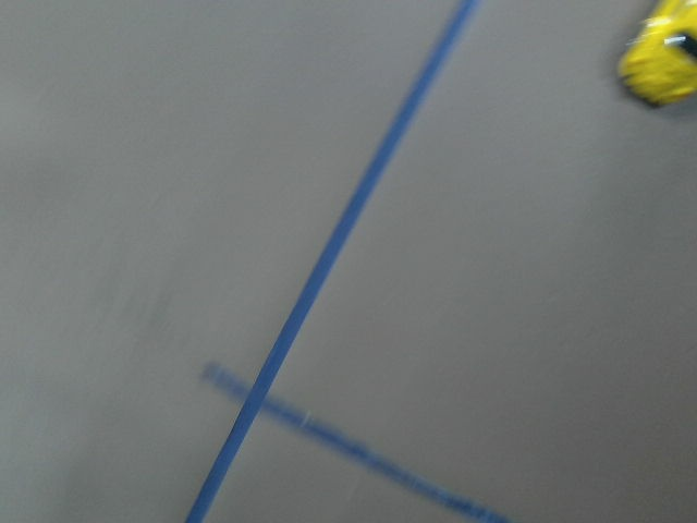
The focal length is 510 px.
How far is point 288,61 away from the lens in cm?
30.7

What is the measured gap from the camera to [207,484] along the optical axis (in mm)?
322

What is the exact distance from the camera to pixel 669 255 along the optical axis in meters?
0.314

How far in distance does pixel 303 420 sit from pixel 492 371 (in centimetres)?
12.3

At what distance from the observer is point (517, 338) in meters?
0.318

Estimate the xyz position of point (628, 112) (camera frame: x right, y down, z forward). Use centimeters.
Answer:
(17.1, -9.3, 30.9)

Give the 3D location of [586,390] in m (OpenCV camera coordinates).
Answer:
(0.150, 0.080, 0.319)

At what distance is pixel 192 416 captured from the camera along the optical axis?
0.319 metres

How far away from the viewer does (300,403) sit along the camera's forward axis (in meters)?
0.319

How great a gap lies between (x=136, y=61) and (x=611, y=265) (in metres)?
0.318

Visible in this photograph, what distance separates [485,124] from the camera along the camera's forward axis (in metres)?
0.310

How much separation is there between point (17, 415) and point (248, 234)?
0.187 meters

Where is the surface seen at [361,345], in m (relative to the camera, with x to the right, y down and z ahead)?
(0.008, 0.051, 0.318)

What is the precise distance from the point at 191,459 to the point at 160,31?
0.266 m

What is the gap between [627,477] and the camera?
321mm

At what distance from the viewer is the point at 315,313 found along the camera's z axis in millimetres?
317

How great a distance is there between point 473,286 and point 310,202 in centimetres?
11.3

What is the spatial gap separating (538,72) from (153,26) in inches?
9.28
